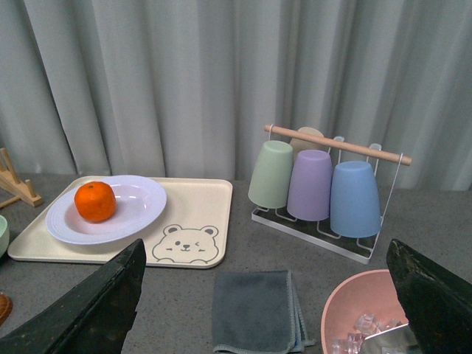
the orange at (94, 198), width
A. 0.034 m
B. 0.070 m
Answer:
B
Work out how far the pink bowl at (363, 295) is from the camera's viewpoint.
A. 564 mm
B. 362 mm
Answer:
B
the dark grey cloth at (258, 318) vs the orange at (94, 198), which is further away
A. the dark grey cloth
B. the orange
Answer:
B
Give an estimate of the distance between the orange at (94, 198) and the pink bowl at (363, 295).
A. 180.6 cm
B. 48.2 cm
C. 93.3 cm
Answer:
B
